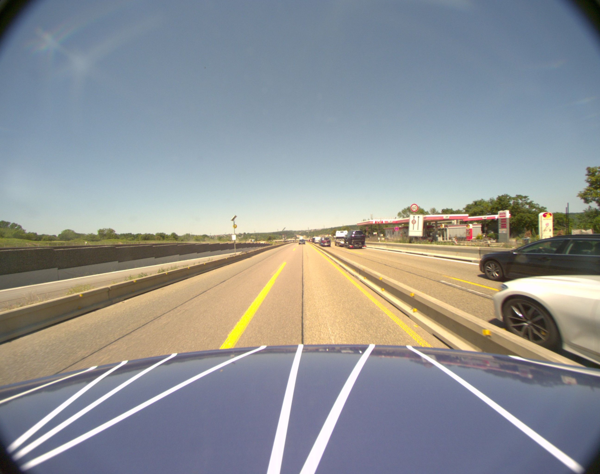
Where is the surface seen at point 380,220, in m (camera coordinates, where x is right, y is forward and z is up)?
(18.43, 48.84, 4.42)

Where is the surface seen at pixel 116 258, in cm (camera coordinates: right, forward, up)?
(-3644, 4166, -386)

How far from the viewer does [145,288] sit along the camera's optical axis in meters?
7.02

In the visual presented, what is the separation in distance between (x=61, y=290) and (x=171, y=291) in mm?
23125

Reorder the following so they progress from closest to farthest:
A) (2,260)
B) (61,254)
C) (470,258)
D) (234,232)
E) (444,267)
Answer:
(444,267)
(470,258)
(234,232)
(2,260)
(61,254)

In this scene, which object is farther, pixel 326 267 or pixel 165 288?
pixel 326 267

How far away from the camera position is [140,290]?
6.80 m

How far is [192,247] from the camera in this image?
69.2m

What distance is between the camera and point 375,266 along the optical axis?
37.6ft

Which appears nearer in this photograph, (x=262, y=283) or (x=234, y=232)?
(x=262, y=283)

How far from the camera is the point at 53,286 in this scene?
23.8 meters

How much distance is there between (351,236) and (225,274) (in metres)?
18.2

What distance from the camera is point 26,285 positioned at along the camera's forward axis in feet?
91.6

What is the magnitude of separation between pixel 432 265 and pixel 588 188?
80.8 feet

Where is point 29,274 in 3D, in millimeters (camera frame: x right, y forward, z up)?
(-36516, 28326, -4709)

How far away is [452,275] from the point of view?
8528mm

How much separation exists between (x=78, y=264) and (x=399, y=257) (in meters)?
48.1

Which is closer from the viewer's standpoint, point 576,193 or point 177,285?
point 177,285

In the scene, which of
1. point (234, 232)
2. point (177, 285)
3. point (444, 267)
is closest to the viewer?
point (177, 285)

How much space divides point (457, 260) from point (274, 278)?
10745mm

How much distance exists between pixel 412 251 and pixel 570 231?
172 feet

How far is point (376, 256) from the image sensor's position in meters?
17.2

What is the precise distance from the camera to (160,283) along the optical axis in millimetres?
7750
